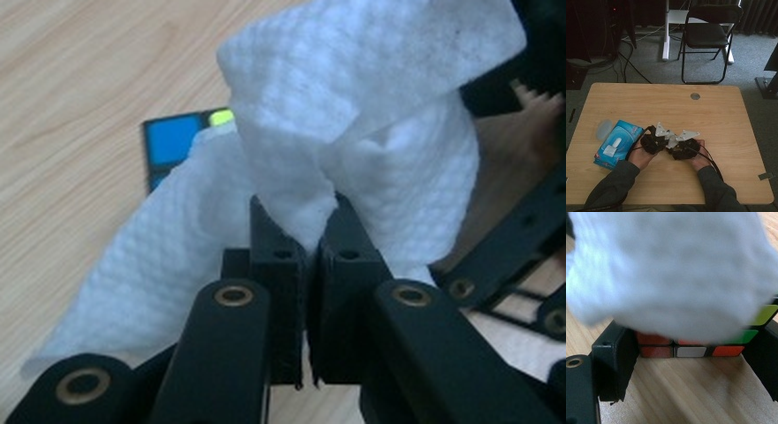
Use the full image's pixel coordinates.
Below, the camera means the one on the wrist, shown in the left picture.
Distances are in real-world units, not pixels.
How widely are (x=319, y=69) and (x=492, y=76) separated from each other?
3.29 inches

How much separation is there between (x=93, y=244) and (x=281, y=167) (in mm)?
120

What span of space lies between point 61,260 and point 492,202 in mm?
172

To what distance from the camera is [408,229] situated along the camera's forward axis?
0.101 meters

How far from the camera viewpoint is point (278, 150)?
0.083 metres

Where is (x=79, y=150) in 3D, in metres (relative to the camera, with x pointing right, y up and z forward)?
(-0.090, 0.027, 0.194)

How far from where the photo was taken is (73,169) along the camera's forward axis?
0.190 meters

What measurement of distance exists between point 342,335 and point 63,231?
141mm

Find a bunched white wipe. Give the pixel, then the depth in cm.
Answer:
(354, 94), 8.5 cm

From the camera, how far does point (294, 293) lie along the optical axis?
7.7 centimetres

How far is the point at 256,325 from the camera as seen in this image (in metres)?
0.062

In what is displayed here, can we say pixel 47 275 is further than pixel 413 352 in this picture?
Yes

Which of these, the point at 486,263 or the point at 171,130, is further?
the point at 171,130

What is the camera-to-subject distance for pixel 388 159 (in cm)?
8.7

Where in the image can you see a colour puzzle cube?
(171, 142)

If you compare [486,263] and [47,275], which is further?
[47,275]

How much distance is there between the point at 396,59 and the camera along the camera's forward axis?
8.5 centimetres

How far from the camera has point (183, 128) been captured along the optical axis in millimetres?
173

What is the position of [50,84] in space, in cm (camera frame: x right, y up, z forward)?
(-11.2, 6.2, 21.1)
